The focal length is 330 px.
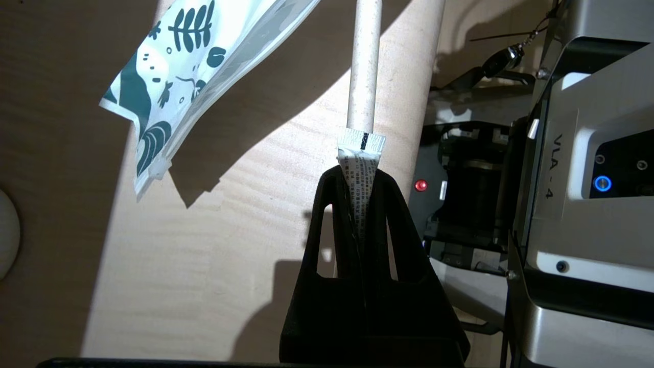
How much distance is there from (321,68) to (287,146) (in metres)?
0.062

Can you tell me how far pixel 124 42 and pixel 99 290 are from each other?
0.598 feet

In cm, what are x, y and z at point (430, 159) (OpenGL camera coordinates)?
(23.1, 6.9, -73.1)

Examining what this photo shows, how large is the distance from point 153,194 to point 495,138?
76.9cm

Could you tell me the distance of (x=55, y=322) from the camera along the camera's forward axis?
238 mm

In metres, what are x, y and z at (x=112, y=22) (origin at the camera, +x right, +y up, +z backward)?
(-0.160, 0.127, -0.247)

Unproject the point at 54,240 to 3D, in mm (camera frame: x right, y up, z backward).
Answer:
(-198, -36, -241)

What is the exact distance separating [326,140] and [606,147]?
29.6 cm

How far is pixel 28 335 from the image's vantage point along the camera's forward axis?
23.9 cm

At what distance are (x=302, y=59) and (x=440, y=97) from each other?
0.580m

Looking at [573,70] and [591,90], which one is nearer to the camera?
[591,90]

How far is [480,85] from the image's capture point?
2.500ft

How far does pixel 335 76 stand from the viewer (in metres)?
0.237

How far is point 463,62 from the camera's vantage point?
949 millimetres

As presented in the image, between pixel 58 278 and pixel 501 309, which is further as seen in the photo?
pixel 501 309

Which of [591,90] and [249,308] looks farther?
[591,90]

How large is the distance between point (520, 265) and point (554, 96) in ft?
0.575

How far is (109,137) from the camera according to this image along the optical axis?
0.243 metres

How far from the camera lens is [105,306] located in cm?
23.6

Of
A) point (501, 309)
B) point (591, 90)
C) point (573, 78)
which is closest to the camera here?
point (591, 90)

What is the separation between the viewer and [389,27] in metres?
0.237

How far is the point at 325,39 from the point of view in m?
0.238

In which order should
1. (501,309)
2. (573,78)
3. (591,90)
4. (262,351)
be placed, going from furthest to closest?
(501,309) → (573,78) → (591,90) → (262,351)
